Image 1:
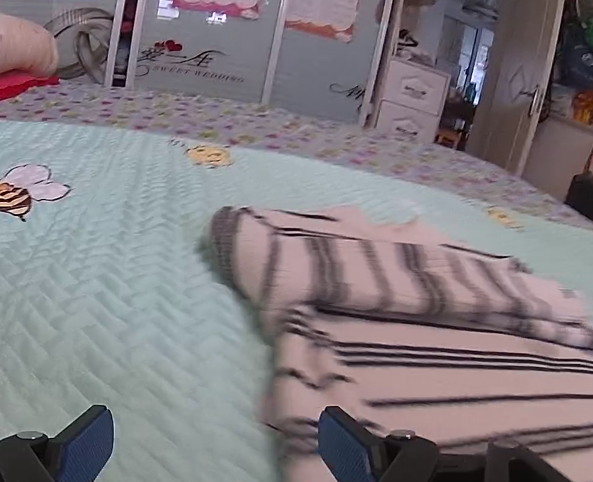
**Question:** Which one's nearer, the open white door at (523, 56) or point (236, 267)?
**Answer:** Point (236, 267).

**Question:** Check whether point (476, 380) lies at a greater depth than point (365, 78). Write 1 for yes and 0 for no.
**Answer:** 0

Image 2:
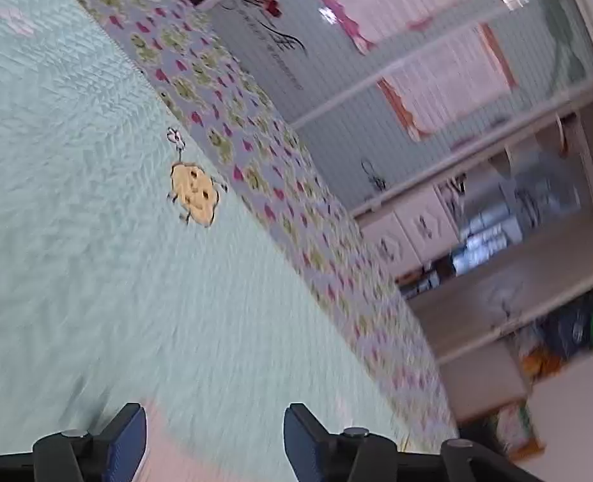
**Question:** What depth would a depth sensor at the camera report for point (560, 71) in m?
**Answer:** 2.014 meters.

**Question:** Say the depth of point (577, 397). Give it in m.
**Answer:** 2.230 meters.

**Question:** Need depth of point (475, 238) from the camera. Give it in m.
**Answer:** 3.074 meters.

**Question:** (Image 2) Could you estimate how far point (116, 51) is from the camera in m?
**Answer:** 0.489 meters.

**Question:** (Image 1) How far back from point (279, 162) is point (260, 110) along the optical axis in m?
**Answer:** 0.596 meters.

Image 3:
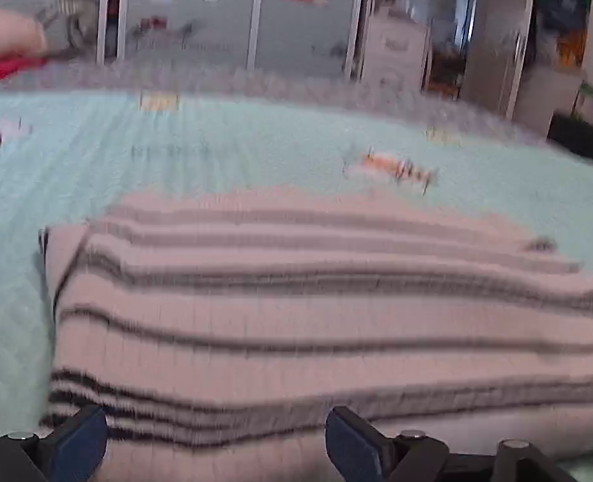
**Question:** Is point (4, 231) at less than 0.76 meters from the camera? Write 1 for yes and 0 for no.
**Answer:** 1

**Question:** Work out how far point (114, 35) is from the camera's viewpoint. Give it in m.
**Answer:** 2.159 meters.

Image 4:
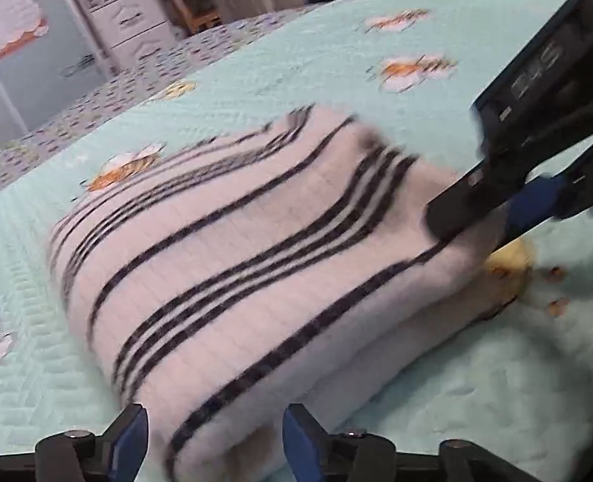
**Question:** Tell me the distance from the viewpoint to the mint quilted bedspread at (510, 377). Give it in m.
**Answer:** 0.175 meters.

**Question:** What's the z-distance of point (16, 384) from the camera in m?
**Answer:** 0.276 meters.

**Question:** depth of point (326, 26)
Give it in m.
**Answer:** 0.905 meters.

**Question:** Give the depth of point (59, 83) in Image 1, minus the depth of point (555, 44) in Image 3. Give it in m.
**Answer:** -1.298 meters.

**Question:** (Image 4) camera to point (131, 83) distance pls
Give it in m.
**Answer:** 1.250 meters.

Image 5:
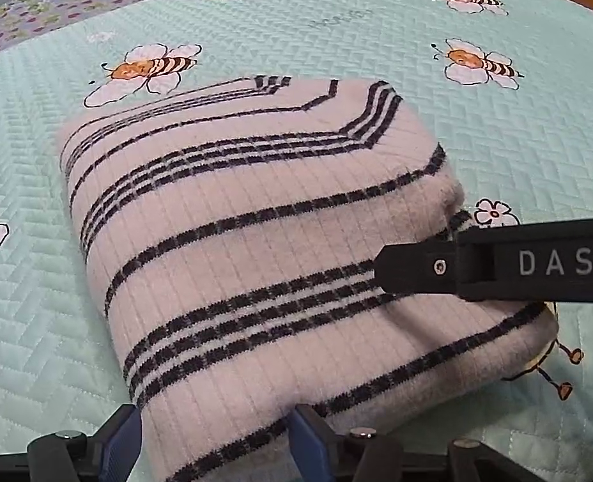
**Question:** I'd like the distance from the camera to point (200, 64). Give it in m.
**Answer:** 0.515 meters.

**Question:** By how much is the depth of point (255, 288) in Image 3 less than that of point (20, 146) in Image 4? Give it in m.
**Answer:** 0.951 meters.

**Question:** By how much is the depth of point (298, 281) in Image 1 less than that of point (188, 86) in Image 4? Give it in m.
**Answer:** 0.540 meters.

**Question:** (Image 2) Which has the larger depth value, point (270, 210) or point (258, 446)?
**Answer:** Point (270, 210).

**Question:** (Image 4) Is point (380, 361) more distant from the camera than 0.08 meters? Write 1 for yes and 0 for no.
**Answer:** 1

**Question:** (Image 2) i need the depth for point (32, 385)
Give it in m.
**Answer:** 0.202 meters.

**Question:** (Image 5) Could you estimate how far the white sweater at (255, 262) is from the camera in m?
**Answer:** 0.189 meters.

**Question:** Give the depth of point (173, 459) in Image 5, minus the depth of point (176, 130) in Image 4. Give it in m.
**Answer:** -0.486 meters.

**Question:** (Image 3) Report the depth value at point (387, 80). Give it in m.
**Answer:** 2.518 meters.

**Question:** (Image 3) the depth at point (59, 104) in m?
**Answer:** 0.699 meters.

